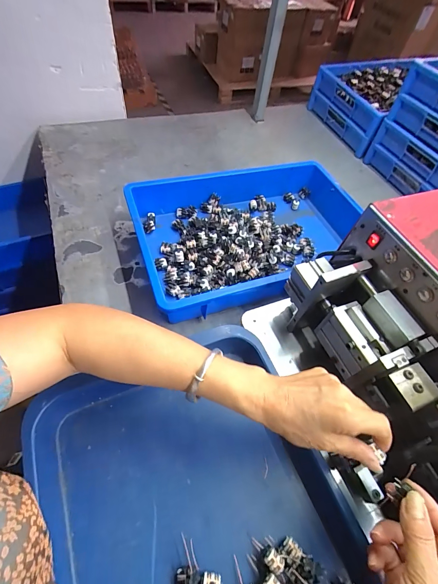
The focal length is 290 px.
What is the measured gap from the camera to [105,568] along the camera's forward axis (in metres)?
0.279

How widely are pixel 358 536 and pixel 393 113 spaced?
0.802 m

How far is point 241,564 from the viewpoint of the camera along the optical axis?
292mm

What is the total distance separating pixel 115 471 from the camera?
1.065 feet

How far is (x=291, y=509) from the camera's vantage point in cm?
32.6

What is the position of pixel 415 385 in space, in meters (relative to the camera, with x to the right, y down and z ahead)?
(0.194, 0.092, 0.285)

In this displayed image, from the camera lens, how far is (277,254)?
543mm

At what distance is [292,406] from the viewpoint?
260 millimetres

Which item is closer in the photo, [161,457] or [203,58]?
[161,457]

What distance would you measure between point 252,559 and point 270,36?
0.941 metres

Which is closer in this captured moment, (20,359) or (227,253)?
(20,359)

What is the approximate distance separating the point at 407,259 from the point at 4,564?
1.414 ft

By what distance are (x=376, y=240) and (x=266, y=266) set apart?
213 mm

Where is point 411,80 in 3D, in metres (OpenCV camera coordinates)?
(0.407, -0.448, 0.614)

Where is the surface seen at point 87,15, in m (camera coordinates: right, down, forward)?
(-0.305, -0.639, 0.669)

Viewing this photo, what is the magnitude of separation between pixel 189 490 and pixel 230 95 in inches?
103.59

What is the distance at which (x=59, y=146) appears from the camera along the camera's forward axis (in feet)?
2.427

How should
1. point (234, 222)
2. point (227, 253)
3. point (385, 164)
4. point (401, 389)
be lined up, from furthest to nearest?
point (385, 164)
point (234, 222)
point (227, 253)
point (401, 389)

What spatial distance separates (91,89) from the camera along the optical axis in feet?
2.597

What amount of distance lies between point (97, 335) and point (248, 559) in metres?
0.275

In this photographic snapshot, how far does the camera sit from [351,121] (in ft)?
2.565

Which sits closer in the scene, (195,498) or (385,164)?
(195,498)

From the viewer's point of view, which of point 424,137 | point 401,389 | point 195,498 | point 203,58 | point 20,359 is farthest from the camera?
point 203,58
